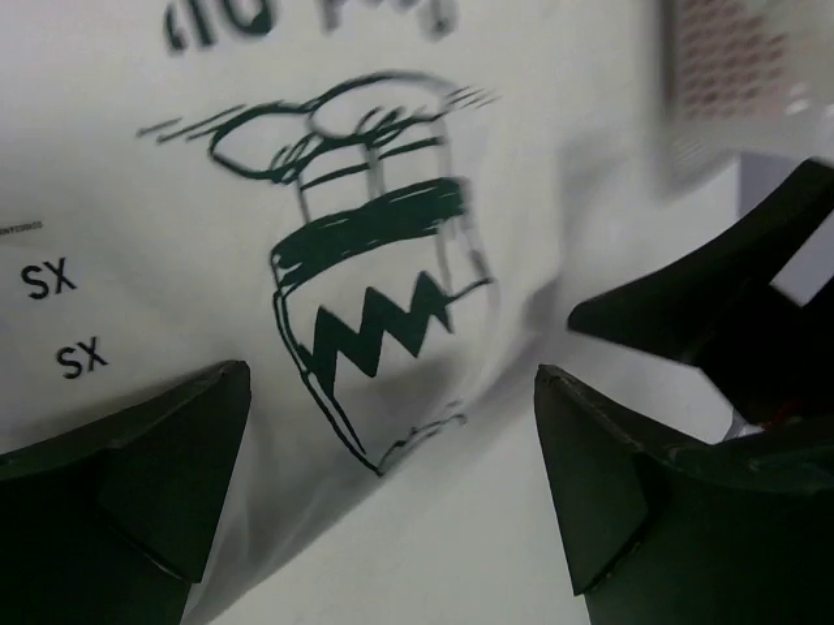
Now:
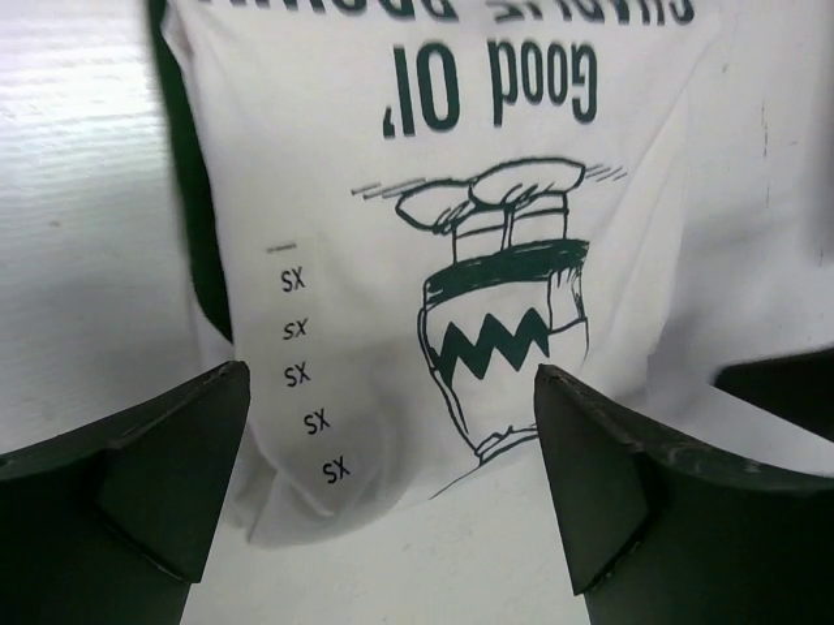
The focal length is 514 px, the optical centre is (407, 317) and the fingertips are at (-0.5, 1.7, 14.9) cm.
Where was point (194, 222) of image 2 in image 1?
out of view
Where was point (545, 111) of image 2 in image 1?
[391, 13]
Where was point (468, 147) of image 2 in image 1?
[296, 61]
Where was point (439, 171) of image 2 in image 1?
[263, 95]
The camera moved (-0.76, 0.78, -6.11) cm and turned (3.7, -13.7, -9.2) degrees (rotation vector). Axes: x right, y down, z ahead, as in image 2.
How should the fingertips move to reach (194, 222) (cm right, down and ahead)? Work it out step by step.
In image 1: out of view, so can't triangulate
Estimated depth ~ 18.5 cm
Right of the camera = (x - centre x) * depth / focal length = (194 - 407) * 18.5 / 514 = -7.7 cm
Down from the camera = (y - centre y) * depth / focal length = (222 - 317) * 18.5 / 514 = -3.4 cm
Offset = (right, down, depth) - fingertips = (-7.7, -3.4, 18.5) - (-0.5, 1.7, 14.9) = (-7.2, -5.1, 3.6) cm
Between the fingers? no
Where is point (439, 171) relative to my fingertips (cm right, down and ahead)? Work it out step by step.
In image 1: (263, 95)
Lens distortion: small
With the camera's turn undone = (263, 95) rotated by (-3.7, 13.7, 9.2) degrees = (423, 130)
Disparity in y = 130 - 171 = -41 px
Pixels from centre = 130 - 317 = -187 px
Depth = (focal length * move down - pixels from centre * move ahead) / disparity = (514 * 0.78 - (-187) * (-6.11)) / (-41) = (400.92 - 1142.57) / (-41) = -741.65 / (-41) = 18.1 cm
Right of the camera = (x - centre x) * depth / focal length = (439 - 407) * 18.1 / 514 = 1.1 cm
Down from the camera = (y - centre y) * depth / focal length = (171 - 317) * 18.1 / 514 = -5.1 cm
Offset = (right, down, depth) - fingertips = (1.1, -5.1, 18.1) - (-0.5, 1.7, 14.9) = (1.6, -6.8, 3.2) cm
Between the fingers? no
